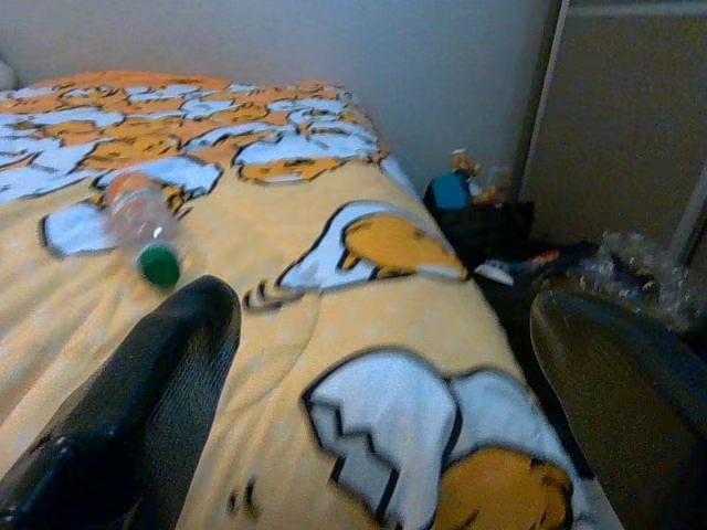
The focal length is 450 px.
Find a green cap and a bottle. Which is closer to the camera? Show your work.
Green cap: at (159, 265), depth ≈ 31.6 cm
Bottle: at (138, 211), depth ≈ 37.5 cm
Comparison: 31.6 < 37.5
Answer: green cap
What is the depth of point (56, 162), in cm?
59.8
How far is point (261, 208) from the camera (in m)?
0.450
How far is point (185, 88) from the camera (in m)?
1.100
